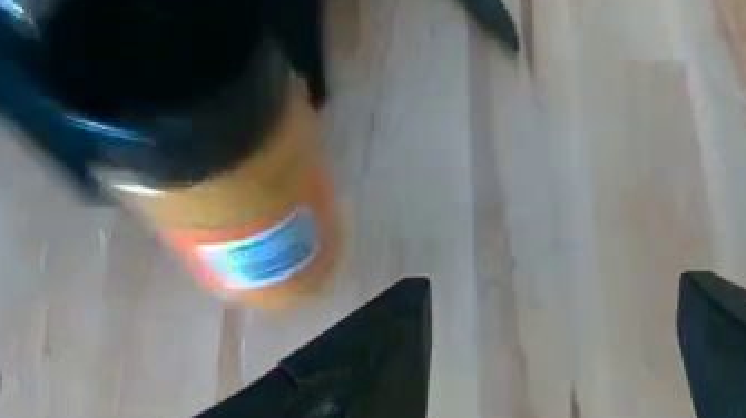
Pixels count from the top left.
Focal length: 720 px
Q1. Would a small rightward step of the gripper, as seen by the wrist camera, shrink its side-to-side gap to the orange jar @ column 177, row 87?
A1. No

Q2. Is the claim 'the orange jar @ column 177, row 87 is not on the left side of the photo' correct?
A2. No

